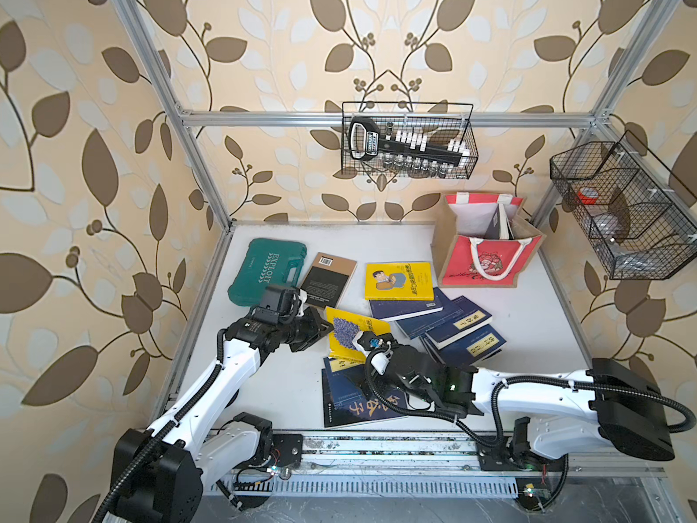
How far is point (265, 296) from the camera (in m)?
0.633
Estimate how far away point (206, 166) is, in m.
1.070
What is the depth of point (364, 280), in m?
1.050
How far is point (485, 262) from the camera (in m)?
0.966
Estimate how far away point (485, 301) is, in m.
1.010
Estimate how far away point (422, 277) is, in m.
1.024
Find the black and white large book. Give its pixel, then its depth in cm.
(501, 228), 92.3 cm
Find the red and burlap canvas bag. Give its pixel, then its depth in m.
(484, 240), 0.862 m
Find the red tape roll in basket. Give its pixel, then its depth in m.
(587, 196), 0.815 m
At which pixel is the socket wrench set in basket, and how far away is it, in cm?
(402, 153), 87.7 cm
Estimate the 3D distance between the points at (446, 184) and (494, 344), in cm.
55.2
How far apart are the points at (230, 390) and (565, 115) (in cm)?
108.4
